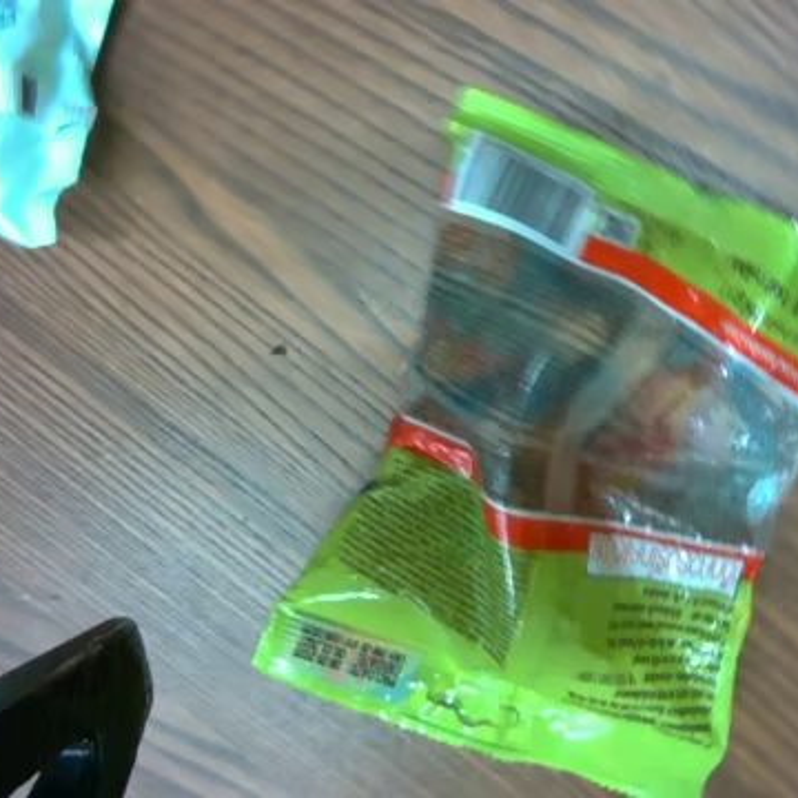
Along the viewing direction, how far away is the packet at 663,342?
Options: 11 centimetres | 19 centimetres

19 centimetres

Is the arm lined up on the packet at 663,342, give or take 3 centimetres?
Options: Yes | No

No

